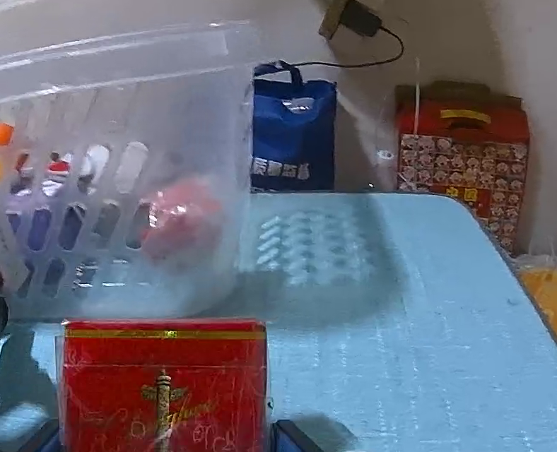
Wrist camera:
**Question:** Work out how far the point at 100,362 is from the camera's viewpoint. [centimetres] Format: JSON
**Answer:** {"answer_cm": 11.8}

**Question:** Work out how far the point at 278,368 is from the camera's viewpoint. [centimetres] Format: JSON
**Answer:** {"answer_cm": 20.9}

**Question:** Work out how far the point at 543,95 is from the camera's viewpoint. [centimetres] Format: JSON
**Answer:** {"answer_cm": 92.0}

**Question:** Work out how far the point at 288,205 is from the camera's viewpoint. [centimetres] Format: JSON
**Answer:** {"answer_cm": 36.8}

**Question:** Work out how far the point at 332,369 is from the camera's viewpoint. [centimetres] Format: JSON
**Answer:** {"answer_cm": 20.9}

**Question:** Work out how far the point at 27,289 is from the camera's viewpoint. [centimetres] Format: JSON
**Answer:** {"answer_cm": 23.1}

